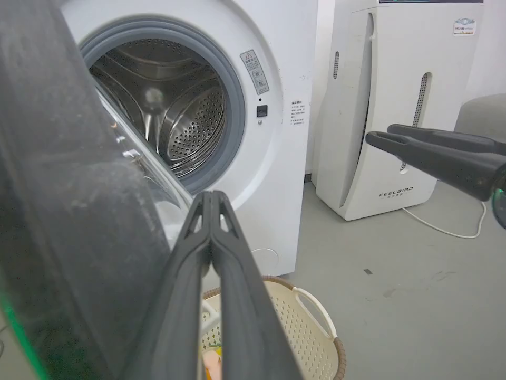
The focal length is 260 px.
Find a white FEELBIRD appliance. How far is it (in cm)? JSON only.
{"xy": [388, 105], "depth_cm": 72.1}
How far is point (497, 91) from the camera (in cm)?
113.2
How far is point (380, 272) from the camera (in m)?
0.73
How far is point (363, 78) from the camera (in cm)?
71.7
